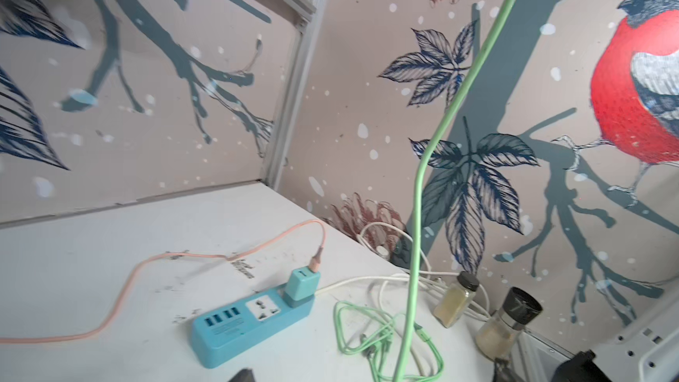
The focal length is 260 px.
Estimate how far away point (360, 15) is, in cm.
60.7
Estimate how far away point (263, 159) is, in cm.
76.6
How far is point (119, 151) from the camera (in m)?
0.45
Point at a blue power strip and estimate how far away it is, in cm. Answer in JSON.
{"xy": [242, 324], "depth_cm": 31.9}
